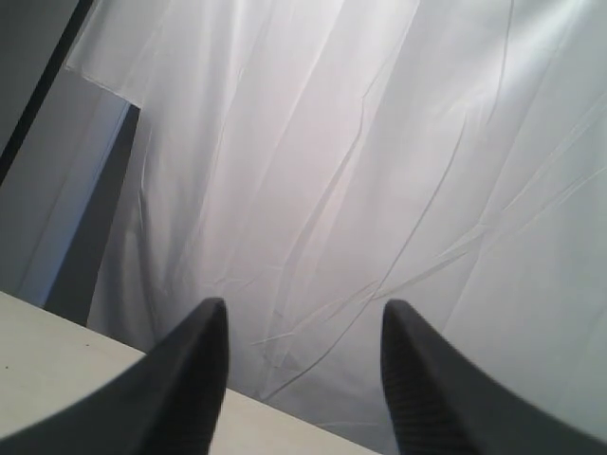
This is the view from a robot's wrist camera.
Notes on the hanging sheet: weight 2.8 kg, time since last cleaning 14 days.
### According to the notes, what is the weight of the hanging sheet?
The hanging sheet weighs 2.8 kg.

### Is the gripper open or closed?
The gripper is open, with a clear gap between its two fingers.

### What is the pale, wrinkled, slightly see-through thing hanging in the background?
It is a translucent white sheet or curtain.

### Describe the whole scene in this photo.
Two dark, blurry gripper fingers reach up from the bottom edge over a bare, light-coloured surface. Behind it hangs a wrinkled, translucent whitish sheet, with a darker area at the left. The view is tilted, so the edge of the surface slopes down to the right.

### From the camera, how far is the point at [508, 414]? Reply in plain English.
0.070 m from the camera.

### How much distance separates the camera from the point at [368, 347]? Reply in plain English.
Close to 0.864 m.

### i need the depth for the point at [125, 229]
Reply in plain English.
It's about 0.949 m away.

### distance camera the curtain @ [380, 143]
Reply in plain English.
About 0.817 m from the camera.

